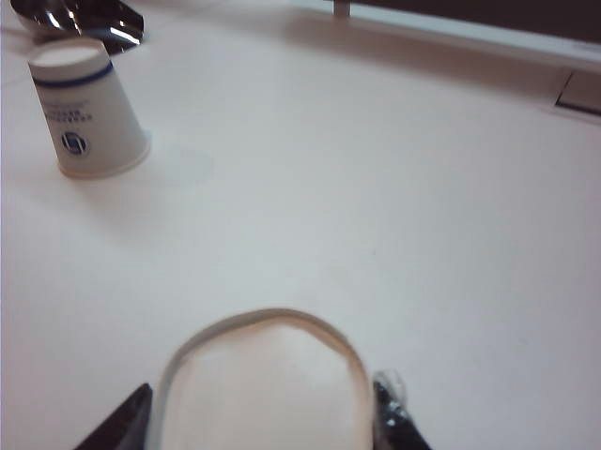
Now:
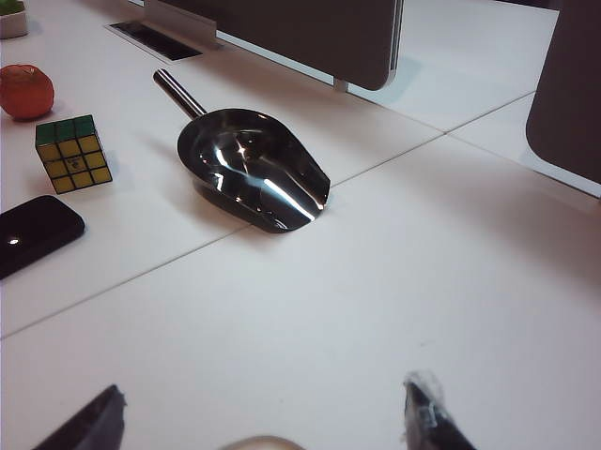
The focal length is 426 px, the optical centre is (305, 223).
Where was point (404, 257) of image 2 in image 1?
[203, 55]
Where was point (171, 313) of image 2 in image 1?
[33, 100]
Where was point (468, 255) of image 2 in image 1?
[246, 49]
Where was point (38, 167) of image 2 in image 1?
out of view
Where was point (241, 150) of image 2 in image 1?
[72, 13]
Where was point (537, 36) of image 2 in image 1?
out of view
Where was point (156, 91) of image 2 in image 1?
out of view
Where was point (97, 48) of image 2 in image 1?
out of view
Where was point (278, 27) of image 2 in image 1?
out of view
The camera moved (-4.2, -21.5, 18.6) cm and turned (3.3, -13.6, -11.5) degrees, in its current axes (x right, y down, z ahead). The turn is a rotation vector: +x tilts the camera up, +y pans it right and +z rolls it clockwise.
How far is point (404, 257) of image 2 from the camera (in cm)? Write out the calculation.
In image 1: (203, 55)
Lens distortion: small
Without the rotation = (203, 55) rotated by (-3.3, 13.6, 11.5) degrees = (338, 79)
Shift in y = 79 - 257 = -178 px
Pixels from centre = 79 - 223 = -144 px
Depth = (focal length * move down - pixels from centre * move ahead) / shift = (426 * (-21.5) - (-144) * 18.6) / (-178) = (-9159 - (-2678.4)) / (-178) = -6480.6 / (-178) = 36.4 cm
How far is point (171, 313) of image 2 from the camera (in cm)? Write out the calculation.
In image 1: (33, 100)
Lens distortion: small
Without the rotation = (33, 100) rotated by (-3.3, 13.6, 11.5) degrees = (184, 101)
Shift in y = 101 - 313 = -212 px
Pixels from centre = 101 - 223 = -122 px
Depth = (focal length * move down - pixels from centre * move ahead) / shift = (426 * (-21.5) - (-122) * 18.6) / (-212) = (-9159 - (-2269.2)) / (-212) = -6889.8 / (-212) = 32.5 cm
